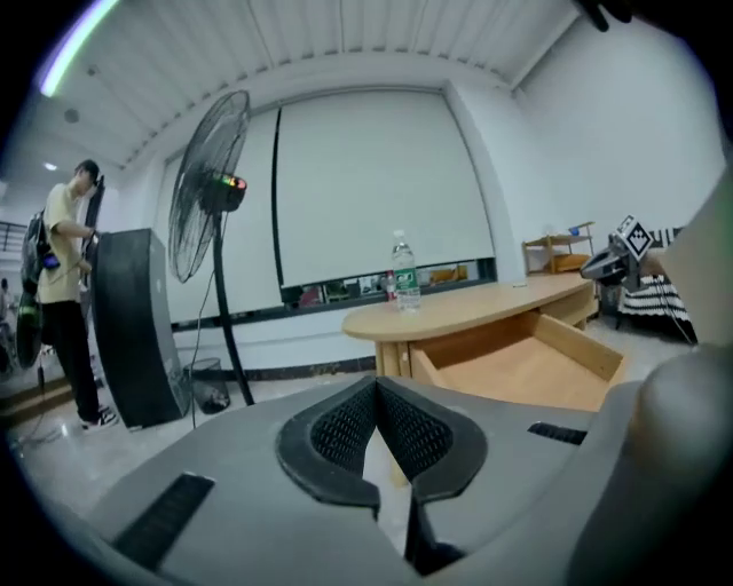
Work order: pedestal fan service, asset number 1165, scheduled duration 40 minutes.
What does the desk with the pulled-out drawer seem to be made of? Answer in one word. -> Wood
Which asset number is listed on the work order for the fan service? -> The asset number listed is 1165.
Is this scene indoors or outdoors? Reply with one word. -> Indoors
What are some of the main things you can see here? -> Fan, desk, bottle, black cabinet, person, gripper
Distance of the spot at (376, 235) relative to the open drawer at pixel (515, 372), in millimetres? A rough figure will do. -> 1151 mm
